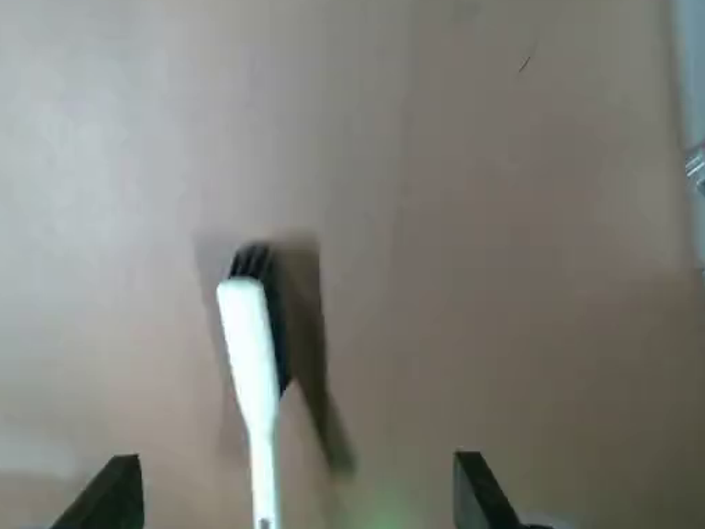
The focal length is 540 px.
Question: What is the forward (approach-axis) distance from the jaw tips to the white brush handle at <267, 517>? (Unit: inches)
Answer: 12.4 inches

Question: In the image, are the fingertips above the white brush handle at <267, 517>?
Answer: Yes

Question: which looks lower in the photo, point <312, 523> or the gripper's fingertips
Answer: Point <312, 523>

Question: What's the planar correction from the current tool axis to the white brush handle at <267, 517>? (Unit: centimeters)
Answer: Left by 5.2 centimeters and down by 21.0 centimeters

